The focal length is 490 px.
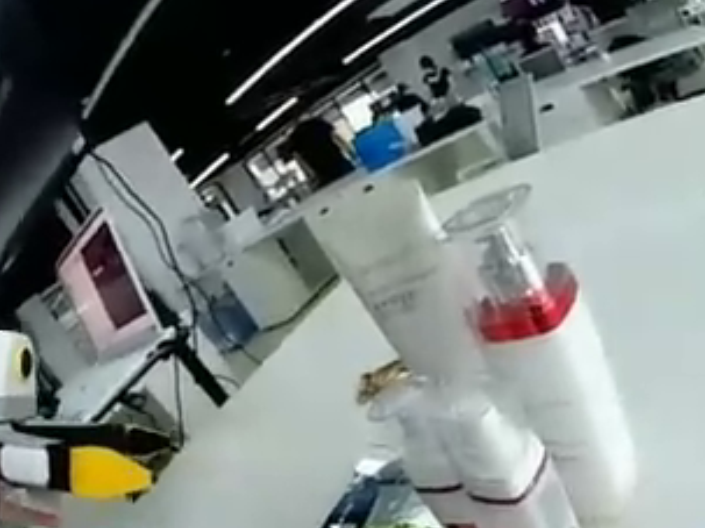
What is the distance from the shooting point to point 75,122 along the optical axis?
0.592 m

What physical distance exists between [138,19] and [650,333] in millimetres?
3815

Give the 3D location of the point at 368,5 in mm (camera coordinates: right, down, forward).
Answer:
(173, -2823, 4807)

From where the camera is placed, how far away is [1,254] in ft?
2.561

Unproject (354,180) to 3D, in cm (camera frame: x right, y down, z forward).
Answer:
(1.5, -55.8, 323.1)

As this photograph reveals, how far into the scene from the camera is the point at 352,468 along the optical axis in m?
0.377

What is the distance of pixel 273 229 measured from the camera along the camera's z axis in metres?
3.632

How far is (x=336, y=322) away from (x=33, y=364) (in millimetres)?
504

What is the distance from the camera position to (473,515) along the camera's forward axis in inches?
7.01

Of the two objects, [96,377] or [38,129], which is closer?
[38,129]

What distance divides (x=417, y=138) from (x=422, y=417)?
2.917 meters

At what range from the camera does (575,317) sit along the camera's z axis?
0.584ft

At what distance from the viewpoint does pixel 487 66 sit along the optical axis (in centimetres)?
483.3

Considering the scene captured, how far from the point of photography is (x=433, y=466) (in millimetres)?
179

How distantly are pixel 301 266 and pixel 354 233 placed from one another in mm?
3827

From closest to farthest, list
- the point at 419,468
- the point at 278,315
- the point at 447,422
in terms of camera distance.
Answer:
the point at 447,422
the point at 419,468
the point at 278,315

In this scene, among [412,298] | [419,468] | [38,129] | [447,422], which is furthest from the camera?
[38,129]

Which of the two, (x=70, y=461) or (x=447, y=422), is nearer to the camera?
(x=447, y=422)

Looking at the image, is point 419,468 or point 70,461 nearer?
point 419,468

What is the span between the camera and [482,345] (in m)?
0.198

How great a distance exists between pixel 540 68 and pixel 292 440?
4.013m

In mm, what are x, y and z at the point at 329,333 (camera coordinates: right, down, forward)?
(-35, 105, 737)

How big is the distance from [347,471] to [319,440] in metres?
0.080
